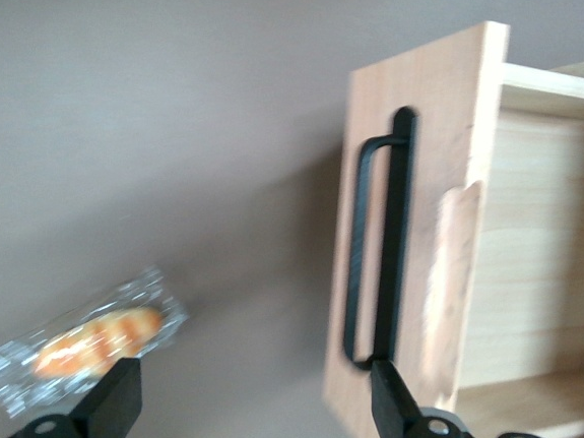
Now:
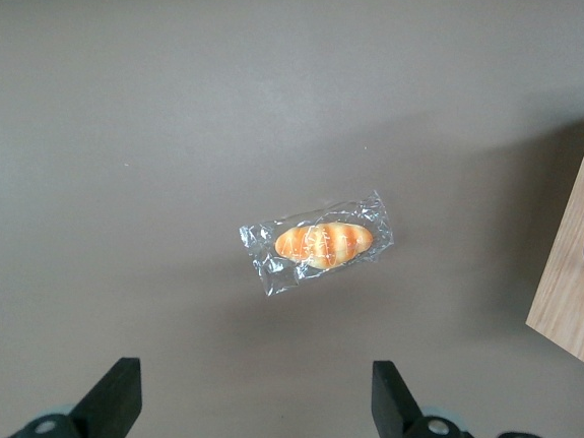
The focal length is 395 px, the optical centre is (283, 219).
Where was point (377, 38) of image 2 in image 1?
[102, 81]
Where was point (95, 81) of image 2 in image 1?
out of view
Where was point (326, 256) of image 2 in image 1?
[103, 361]
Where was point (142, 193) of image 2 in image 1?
out of view
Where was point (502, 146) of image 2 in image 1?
[282, 179]
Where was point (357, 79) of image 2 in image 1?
[90, 137]
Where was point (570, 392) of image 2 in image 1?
hidden
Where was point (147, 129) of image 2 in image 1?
out of view
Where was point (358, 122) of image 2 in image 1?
[107, 188]
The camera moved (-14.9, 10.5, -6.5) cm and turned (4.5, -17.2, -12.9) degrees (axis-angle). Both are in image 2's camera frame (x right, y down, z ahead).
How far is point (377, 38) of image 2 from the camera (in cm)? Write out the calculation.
Same point in image 1: (102, 81)
Lens distortion: small
With the camera's turn undone = (102, 81) rotated by (-4.5, 17.2, 12.9) degrees = (261, 103)
Disparity in x = 261 - 377 = -116 px
Pixels from centre = 261 - 283 = -22 px
Depth = (focal length * move right - pixels from centre * move ahead) / disparity = (395 * (-14.9) - (-22) * (-6.5)) / (-116) = (-5885.5 - 143) / (-116) = -6028.5 / (-116) = 52.0 cm
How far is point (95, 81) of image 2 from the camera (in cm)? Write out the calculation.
Same point in image 1: out of view, so can't triangulate
Estimated depth ≈ 51.5 cm
